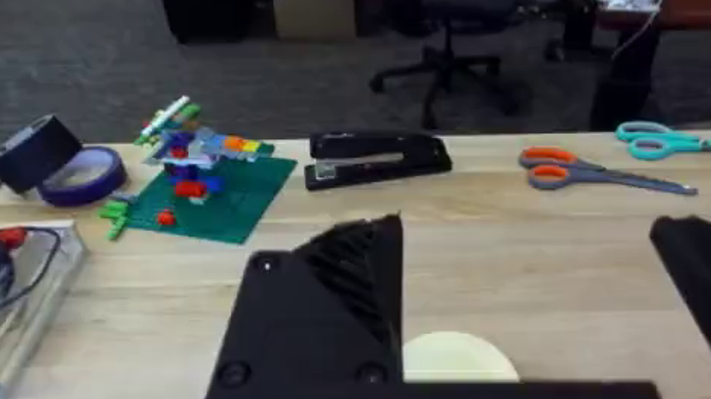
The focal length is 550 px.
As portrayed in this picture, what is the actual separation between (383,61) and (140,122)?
127.3cm

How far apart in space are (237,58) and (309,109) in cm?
75.7

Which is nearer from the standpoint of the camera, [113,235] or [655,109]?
[113,235]

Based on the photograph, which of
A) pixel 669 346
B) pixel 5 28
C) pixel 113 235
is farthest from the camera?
pixel 5 28

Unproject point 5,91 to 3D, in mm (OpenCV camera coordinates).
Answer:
(-1813, -564, 3036)

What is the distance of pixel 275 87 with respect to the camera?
113.38 inches

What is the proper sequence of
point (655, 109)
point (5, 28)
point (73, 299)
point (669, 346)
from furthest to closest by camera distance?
1. point (5, 28)
2. point (655, 109)
3. point (73, 299)
4. point (669, 346)

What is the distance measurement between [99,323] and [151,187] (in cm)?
20.9

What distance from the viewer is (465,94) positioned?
2664 millimetres

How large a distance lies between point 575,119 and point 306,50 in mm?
1571

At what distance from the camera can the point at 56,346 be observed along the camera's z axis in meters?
0.53

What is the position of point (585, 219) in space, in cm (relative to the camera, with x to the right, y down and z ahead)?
(26.1, 2.2, 60.7)

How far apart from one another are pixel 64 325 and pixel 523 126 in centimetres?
215.4

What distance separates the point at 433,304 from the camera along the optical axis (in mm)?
533

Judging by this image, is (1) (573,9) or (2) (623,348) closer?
(2) (623,348)

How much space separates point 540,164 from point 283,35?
2909mm

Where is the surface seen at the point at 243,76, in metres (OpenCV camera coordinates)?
(-0.589, -0.657, 2.997)

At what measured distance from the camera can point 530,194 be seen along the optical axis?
64.8cm

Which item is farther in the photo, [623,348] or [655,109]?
[655,109]

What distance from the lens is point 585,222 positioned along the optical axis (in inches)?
23.83

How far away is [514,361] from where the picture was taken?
0.47 m

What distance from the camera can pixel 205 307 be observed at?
1.817 ft

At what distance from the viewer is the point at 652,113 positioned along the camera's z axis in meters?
2.37
